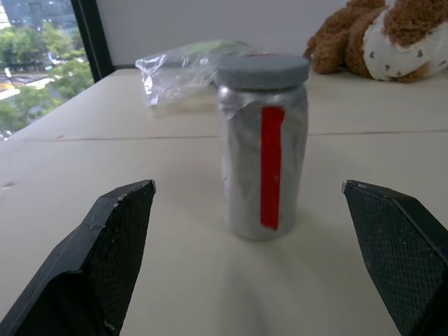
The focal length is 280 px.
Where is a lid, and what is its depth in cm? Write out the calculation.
Position in the image: (262, 71)
Edges: (217, 72), (308, 72)
Size in the image = 308 − 217 = 91 px
Real size ≈ 4.2 cm
Distance from the camera = focal length × real size / size in the image = 280 × 4.2 / 91 = 12.9 cm
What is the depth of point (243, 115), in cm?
13.0
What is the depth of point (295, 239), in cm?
16.5
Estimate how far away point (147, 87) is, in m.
0.41
